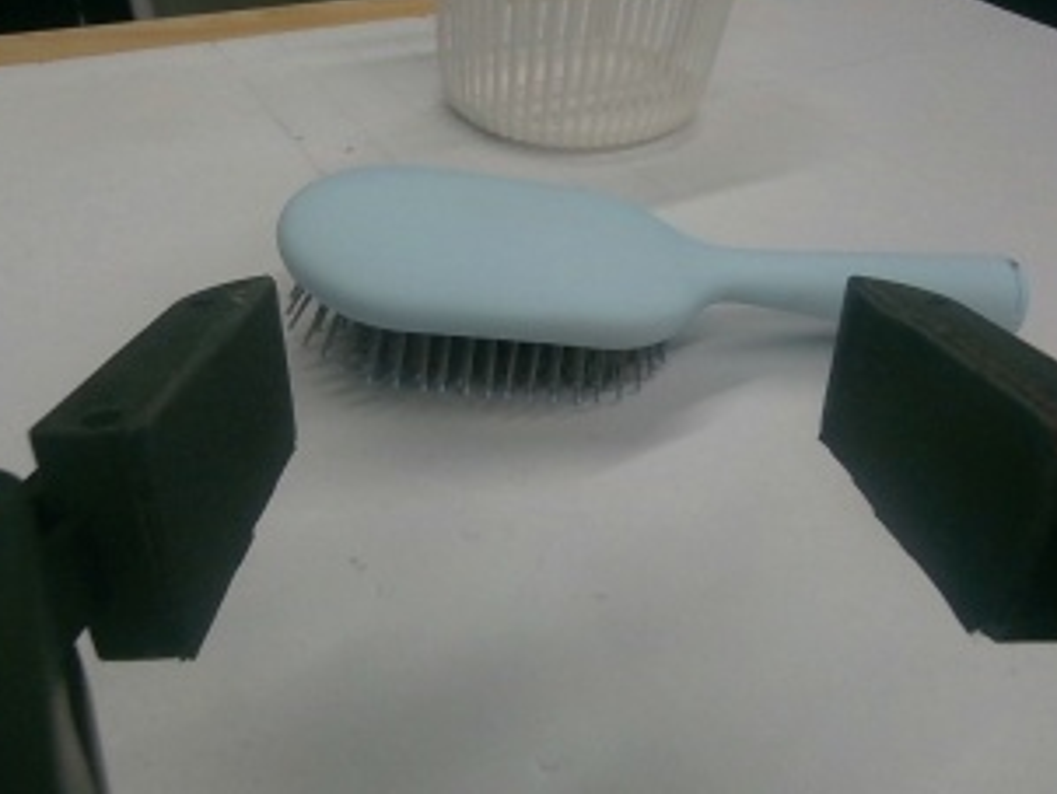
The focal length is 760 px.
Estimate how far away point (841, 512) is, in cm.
20.1
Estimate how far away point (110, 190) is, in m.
0.28
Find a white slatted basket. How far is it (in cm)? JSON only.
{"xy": [586, 47], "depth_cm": 29.7}
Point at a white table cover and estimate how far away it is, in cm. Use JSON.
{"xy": [516, 599], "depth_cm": 17.4}
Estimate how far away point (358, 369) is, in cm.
22.5
